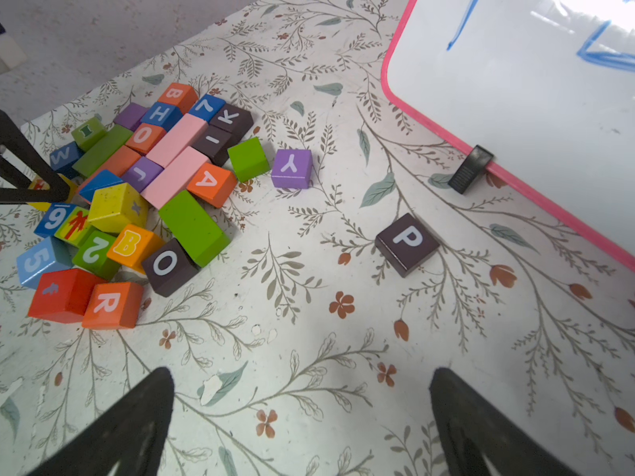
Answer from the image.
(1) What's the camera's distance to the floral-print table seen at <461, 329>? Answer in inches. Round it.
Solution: Its depth is about 7 in.
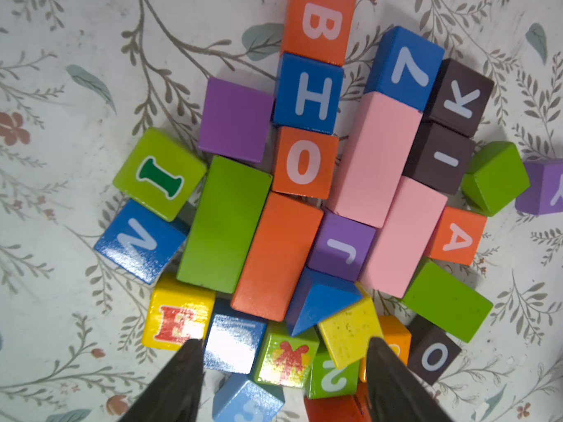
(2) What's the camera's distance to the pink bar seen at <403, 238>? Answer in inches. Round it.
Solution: Its depth is about 6 in.
